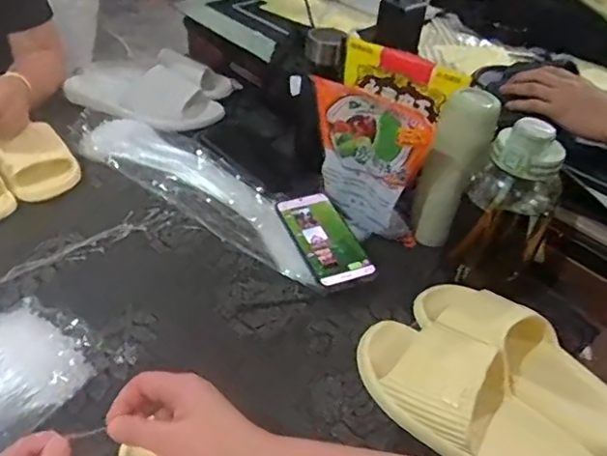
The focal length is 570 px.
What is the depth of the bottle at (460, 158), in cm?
71.3
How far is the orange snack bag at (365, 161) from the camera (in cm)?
72.9
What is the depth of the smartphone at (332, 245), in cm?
70.9
